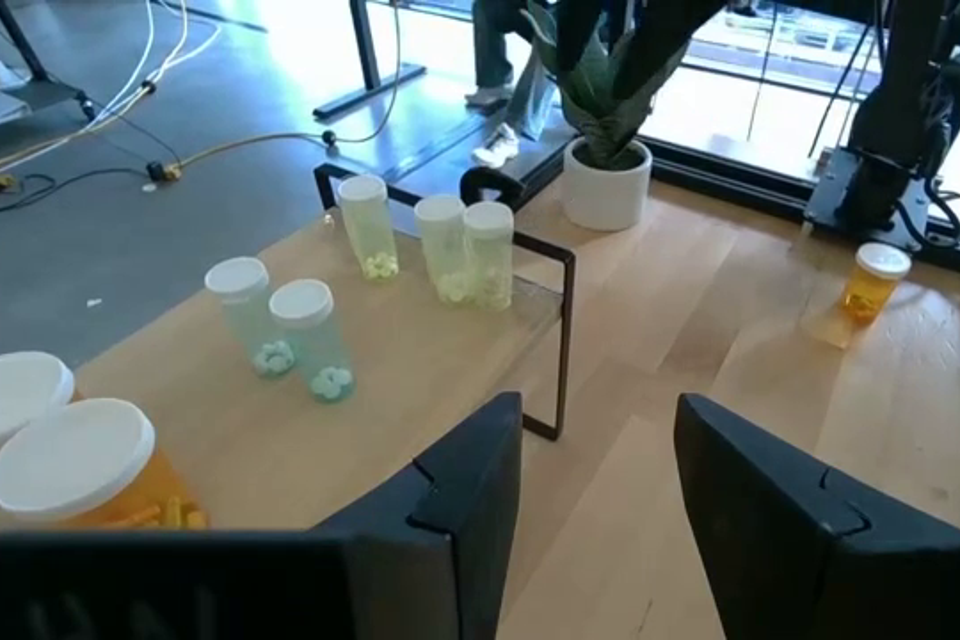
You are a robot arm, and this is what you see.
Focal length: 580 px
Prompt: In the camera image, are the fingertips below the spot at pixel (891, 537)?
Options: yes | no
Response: no

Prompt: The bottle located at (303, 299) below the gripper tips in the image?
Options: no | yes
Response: no

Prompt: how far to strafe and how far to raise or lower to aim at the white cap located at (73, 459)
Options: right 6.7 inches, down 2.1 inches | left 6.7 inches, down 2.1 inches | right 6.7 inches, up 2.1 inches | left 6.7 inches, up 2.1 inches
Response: left 6.7 inches, down 2.1 inches

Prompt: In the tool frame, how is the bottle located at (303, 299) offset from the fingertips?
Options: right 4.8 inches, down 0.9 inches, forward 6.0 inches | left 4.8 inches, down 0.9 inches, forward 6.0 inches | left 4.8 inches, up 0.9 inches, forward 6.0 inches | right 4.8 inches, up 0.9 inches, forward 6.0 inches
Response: left 4.8 inches, down 0.9 inches, forward 6.0 inches

